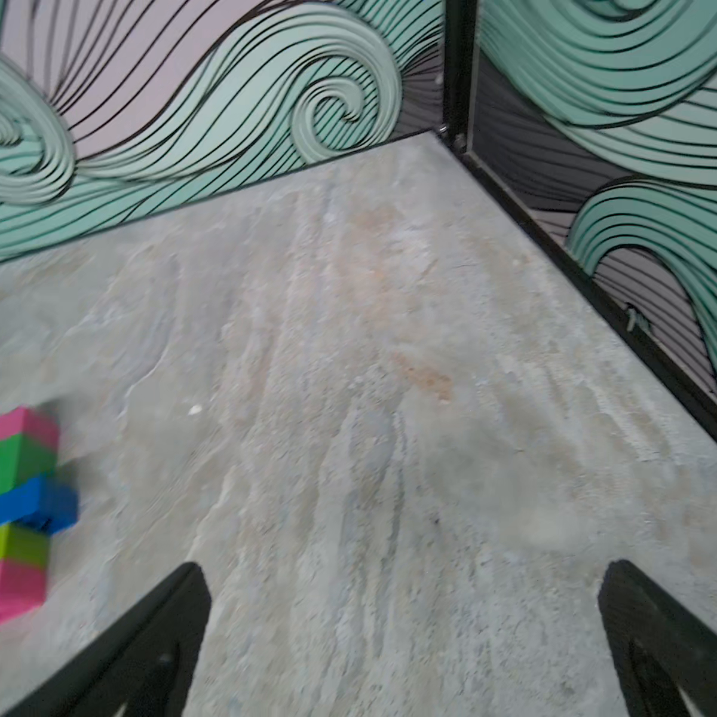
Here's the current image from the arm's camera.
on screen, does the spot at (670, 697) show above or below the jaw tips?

The spot at (670, 697) appears below the jaw tips in the image.

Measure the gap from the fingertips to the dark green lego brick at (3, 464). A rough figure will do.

I'd put it at 30cm.

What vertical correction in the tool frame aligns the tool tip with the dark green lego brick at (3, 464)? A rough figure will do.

Go 8cm down.

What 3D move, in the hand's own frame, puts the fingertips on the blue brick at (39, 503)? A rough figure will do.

It's 21cm to the left, 10cm down and 11cm forward in the gripper's frame.

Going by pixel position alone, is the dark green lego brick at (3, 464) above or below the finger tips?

In the 2D image, the dark green lego brick at (3, 464) is above the finger tips.

